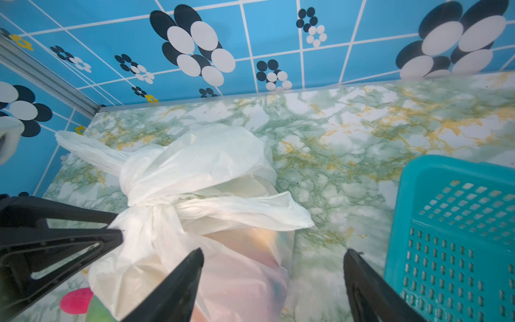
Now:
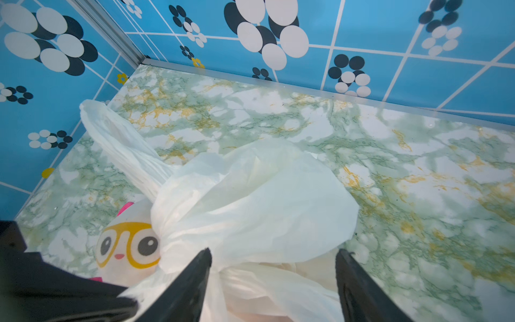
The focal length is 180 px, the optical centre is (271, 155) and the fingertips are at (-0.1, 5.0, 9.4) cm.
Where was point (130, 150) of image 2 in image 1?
[99, 149]
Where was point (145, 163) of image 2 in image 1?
[110, 154]
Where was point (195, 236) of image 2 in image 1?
[149, 180]
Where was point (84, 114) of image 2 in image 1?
[60, 137]
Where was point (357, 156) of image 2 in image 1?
[289, 130]
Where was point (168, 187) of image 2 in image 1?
[128, 162]
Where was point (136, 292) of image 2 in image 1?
[117, 222]
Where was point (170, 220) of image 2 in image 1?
[132, 180]
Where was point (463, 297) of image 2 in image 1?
[373, 197]
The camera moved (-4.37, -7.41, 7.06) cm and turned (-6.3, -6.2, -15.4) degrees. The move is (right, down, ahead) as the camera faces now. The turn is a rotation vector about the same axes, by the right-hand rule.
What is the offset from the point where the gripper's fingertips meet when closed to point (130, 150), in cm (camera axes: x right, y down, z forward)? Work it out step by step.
Match in image 1: (99, 149)
Lens distortion: small
With the camera's turn undone = (99, 149) rotated by (6.3, 6.2, 15.4) degrees = (139, 90)
Shift in y = 90 - 150 = -60 px
Pixels from centre = 90 - 155 = -65 px
Depth = (focal length · move down - pixels from centre · move ahead) / shift = (180 · (-7.41) - (-65) · 7.06) / (-60) = (-1333.8 - (-458.9)) / (-60) = -874.9 / (-60) = 14.6 cm
Right of the camera = (x - centre x) · depth / focal length = (130 - 271) · 14.6 / 180 = -11.4 cm
Down from the camera = (y - centre y) · depth / focal length = (150 - 155) · 14.6 / 180 = -0.4 cm
Offset = (right, down, depth) - fingertips = (-11.4, -0.4, 14.6) - (-0.1, 5.0, 9.4) = (-11.3, -5.4, 5.2) cm
Between the fingers? no
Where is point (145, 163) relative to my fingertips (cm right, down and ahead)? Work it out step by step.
Match in image 1: (110, 154)
Lens distortion: small
With the camera's turn undone = (110, 154) rotated by (6.3, 6.2, 15.4) degrees = (147, 98)
Shift in y = 98 - 163 = -65 px
Pixels from centre = 98 - 155 = -57 px
Depth = (focal length · move down - pixels from centre · move ahead) / shift = (180 · (-7.41) - (-57) · 7.06) / (-65) = (-1333.8 - (-402.42)) / (-65) = -931.38 / (-65) = 14.3 cm
Right of the camera = (x - centre x) · depth / focal length = (145 - 271) · 14.3 / 180 = -10.0 cm
Down from the camera = (y - centre y) · depth / focal length = (163 - 155) · 14.3 / 180 = 0.6 cm
Offset = (right, down, depth) - fingertips = (-10.0, 0.6, 14.3) - (-0.1, 5.0, 9.4) = (-9.9, -4.4, 4.9) cm
Between the fingers? no
